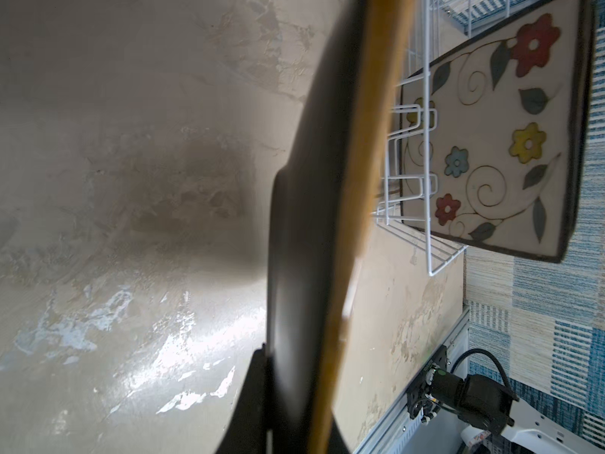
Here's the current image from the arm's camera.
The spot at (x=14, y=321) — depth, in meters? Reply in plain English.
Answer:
The depth of the spot at (x=14, y=321) is 0.151 meters.
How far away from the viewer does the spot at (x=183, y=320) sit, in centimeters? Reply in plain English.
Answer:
The camera sees the spot at (x=183, y=320) at a depth of 22.4 centimeters.
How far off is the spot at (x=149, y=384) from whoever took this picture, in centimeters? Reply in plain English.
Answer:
The spot at (x=149, y=384) has a depth from the camera of 21.0 centimeters.
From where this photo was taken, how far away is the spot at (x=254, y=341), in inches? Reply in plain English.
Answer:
The spot at (x=254, y=341) sits 11.0 inches from the camera.
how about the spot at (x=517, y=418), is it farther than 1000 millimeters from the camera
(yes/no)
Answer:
No
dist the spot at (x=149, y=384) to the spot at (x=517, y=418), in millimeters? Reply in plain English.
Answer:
Taking depth into account, the spot at (x=149, y=384) and the spot at (x=517, y=418) are 633 millimeters apart.
